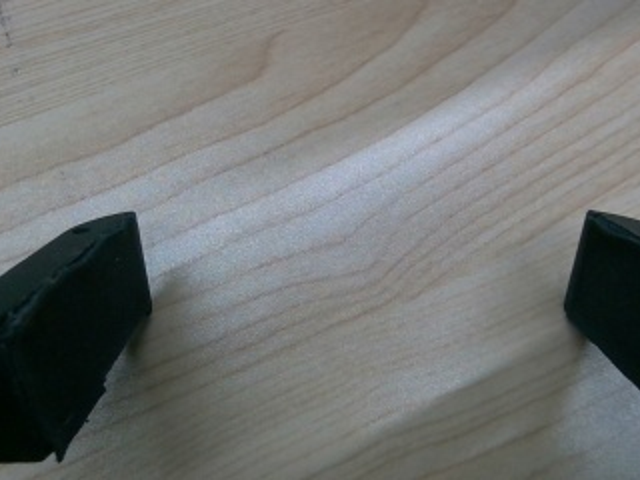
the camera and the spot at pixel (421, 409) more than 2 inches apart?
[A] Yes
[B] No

A

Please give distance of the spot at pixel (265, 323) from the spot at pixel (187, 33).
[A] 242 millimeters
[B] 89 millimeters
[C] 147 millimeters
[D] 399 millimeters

B

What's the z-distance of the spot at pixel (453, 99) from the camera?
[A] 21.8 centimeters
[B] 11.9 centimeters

B

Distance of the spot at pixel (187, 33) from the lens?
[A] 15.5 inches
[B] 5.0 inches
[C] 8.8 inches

B

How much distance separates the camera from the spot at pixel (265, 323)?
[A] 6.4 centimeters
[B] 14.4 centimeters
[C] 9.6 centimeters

C

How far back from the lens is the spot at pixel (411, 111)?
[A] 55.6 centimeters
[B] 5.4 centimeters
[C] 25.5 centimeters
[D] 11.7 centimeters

D

